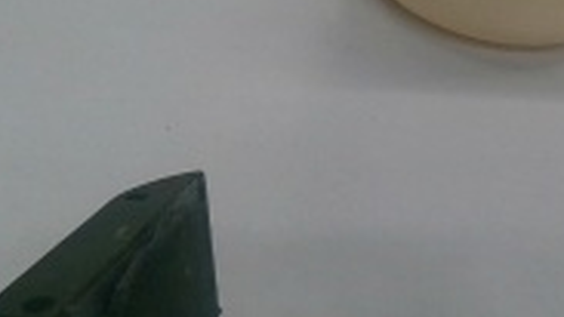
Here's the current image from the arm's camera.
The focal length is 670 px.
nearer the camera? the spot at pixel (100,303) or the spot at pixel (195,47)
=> The closer one is the spot at pixel (100,303).
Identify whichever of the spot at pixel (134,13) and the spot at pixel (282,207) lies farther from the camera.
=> The spot at pixel (134,13) is farther.
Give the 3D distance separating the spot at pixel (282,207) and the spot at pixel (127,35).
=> That's roughly 8.6 centimeters.
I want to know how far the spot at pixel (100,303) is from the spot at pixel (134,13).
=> About 17.3 centimeters apart.
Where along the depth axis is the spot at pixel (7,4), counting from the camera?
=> I'd estimate 23.1 centimeters.
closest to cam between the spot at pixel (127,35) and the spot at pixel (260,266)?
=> The spot at pixel (260,266) is the nearer one.
